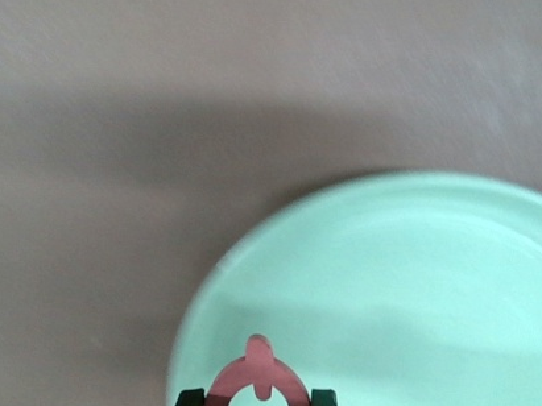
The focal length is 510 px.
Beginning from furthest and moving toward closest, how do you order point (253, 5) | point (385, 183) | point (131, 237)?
point (131, 237) → point (253, 5) → point (385, 183)

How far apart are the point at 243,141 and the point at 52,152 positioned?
83 mm

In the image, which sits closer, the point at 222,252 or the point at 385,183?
the point at 385,183

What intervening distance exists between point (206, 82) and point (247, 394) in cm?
12.5

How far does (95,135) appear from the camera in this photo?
217mm

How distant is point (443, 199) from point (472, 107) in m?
0.038

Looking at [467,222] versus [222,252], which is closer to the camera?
[467,222]

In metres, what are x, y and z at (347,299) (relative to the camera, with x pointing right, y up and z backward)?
(0.031, -0.040, -0.207)

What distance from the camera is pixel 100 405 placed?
23.7 centimetres

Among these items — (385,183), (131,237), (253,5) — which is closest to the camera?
(385,183)

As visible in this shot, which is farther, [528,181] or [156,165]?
[156,165]

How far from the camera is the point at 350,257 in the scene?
0.668 feet

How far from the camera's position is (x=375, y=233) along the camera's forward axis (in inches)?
7.85

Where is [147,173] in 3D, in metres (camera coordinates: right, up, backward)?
(-0.052, 0.012, -0.216)

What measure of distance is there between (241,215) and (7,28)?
12.3 centimetres

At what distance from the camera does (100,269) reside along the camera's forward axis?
8.89 inches

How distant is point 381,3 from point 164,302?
0.151 m

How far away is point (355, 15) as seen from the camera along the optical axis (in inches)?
7.67

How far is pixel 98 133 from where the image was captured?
8.53 inches

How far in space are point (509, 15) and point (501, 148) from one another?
0.048 metres

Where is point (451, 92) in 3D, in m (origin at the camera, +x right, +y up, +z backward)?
(0.069, 0.042, -0.193)

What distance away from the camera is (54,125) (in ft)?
0.718

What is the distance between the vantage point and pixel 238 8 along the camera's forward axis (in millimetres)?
201
